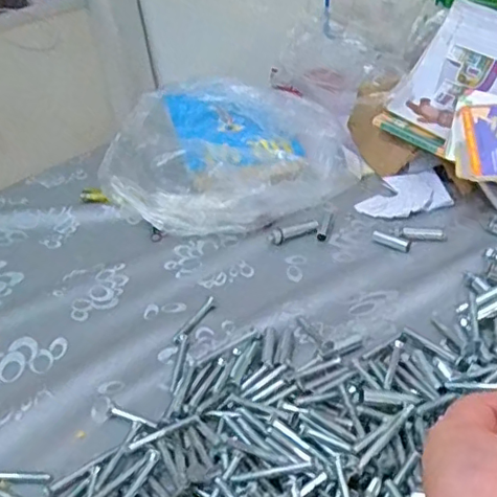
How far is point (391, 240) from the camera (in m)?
0.602
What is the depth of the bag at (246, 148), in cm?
71.3
